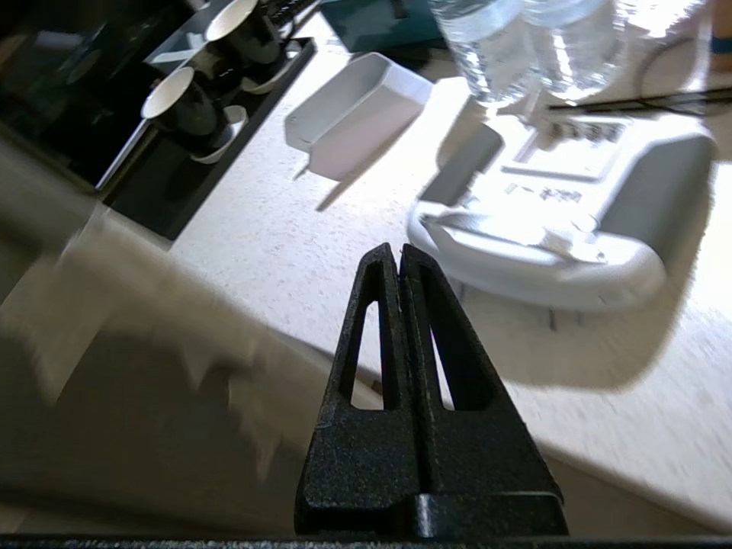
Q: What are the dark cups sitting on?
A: A black tray
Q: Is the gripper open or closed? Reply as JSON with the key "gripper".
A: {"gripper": "closed"}
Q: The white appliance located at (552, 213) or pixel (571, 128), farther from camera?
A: pixel (571, 128)
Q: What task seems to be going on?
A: Unclear; gripper hovering by a cluttered counter
